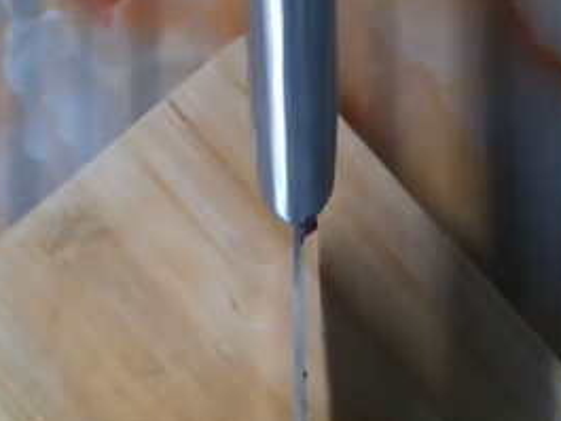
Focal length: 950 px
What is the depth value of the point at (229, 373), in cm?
About 29.5 centimeters

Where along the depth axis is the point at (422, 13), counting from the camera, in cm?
About 32.5 centimeters

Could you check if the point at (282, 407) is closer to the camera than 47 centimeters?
Yes

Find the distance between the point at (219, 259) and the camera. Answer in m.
About 0.300 meters

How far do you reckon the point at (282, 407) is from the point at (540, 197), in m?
About 0.110 meters

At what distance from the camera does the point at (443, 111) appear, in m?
About 0.321 meters

